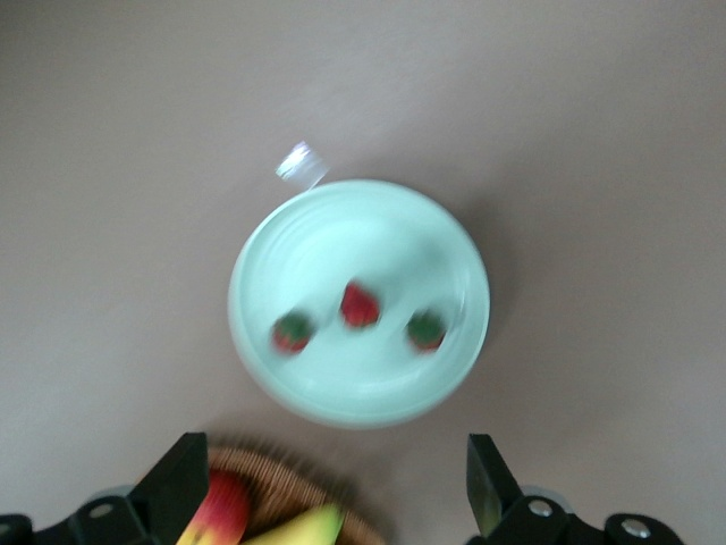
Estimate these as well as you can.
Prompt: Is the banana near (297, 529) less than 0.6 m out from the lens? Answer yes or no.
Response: yes

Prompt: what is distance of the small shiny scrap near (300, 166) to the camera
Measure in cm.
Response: Roughly 32.9 cm from the viewpoint.

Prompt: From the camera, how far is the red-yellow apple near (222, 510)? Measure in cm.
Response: Estimated at 36.4 cm.

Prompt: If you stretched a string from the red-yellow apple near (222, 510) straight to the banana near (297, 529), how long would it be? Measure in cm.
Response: Estimated: 6.7 cm.

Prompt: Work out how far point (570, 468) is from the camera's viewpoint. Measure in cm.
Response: Approximately 39.7 cm.

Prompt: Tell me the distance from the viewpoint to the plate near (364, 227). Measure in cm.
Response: Roughly 33.6 cm.

